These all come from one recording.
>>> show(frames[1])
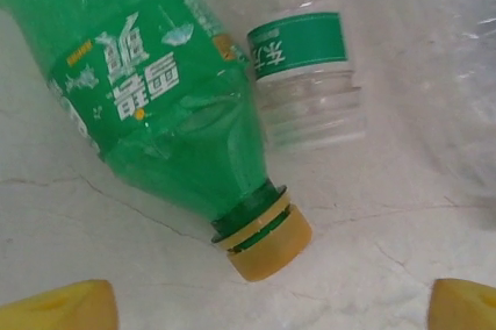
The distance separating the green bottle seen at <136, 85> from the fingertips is 7.4 cm.
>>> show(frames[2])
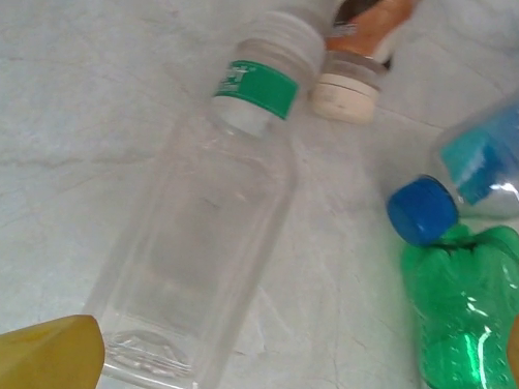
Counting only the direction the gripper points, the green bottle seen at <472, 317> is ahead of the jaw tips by 7.1 cm.
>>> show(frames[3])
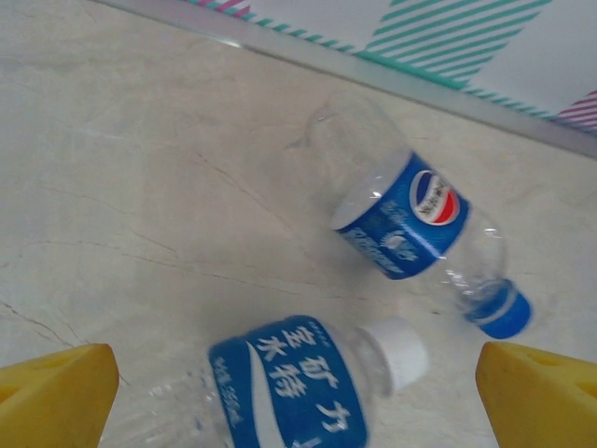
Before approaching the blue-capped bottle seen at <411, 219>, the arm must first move 5.2 cm to the right and 0.3 cm up.
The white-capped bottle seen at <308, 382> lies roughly 4.1 cm from the fingertips.
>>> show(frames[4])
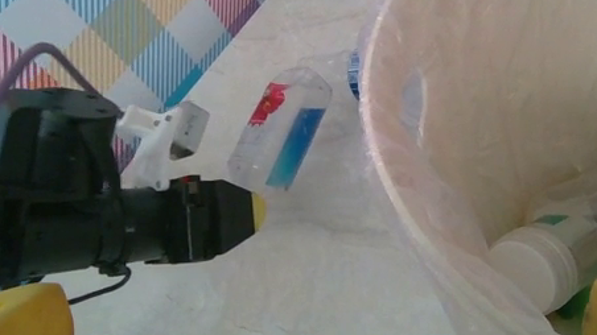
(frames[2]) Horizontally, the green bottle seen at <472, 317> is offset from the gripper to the right.
